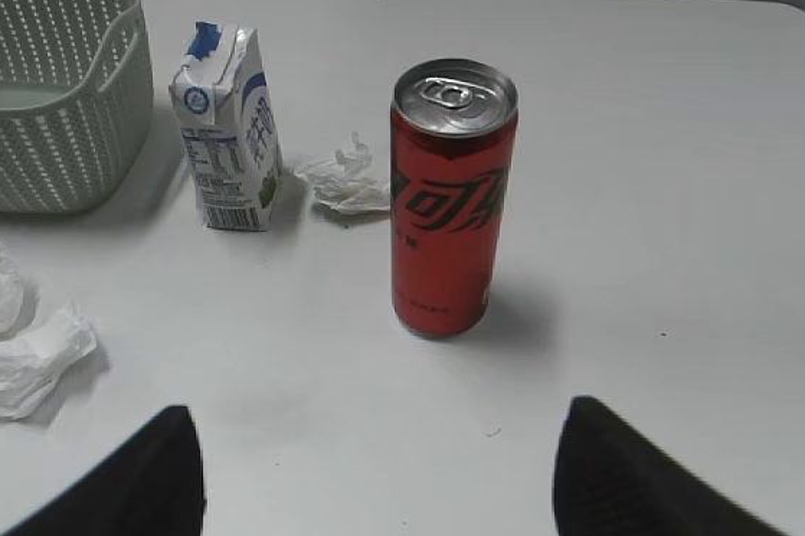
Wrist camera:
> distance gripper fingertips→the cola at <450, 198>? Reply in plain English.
The distance separating the cola at <450, 198> from the fingertips is 21.2 cm.
